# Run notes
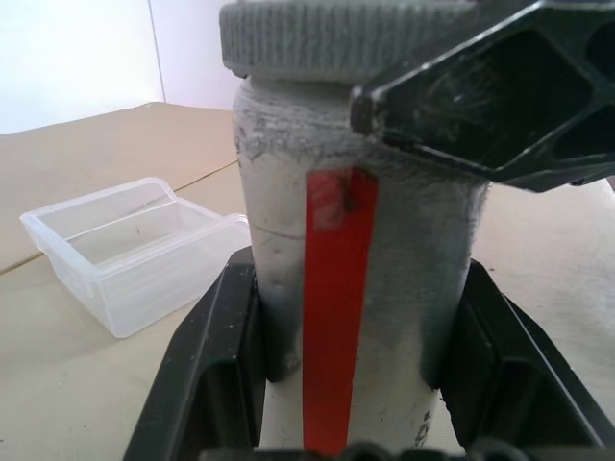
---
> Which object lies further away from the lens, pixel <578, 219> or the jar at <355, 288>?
Pixel <578, 219>.
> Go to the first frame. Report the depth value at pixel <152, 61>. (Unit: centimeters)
Approx. 77.3 cm.
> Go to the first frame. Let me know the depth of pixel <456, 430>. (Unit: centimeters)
Approx. 7.1 cm.
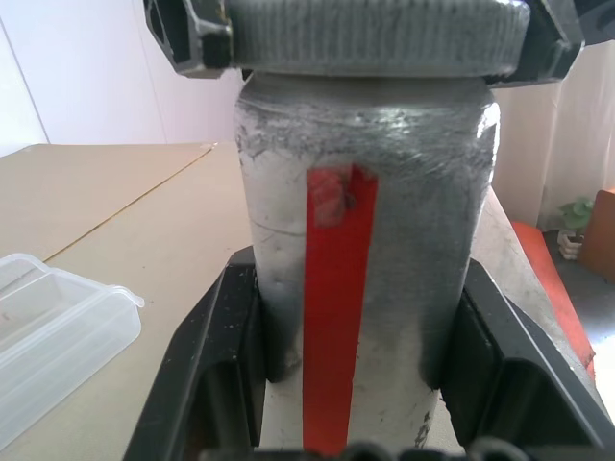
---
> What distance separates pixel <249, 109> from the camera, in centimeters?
Approx. 5.9 cm.
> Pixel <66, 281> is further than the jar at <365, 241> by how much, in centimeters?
Approx. 19.6 cm.
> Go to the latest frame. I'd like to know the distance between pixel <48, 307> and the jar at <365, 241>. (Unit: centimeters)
Approx. 27.8 cm.
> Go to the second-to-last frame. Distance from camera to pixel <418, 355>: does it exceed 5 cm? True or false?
True.
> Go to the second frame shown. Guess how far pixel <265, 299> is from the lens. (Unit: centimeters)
Approx. 7.0 cm.
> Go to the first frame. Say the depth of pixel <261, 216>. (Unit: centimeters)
Approx. 6.3 cm.
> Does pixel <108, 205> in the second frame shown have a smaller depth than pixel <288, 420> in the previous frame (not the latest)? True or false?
False.
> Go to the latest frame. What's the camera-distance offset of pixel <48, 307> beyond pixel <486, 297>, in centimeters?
Approx. 18.9 cm.
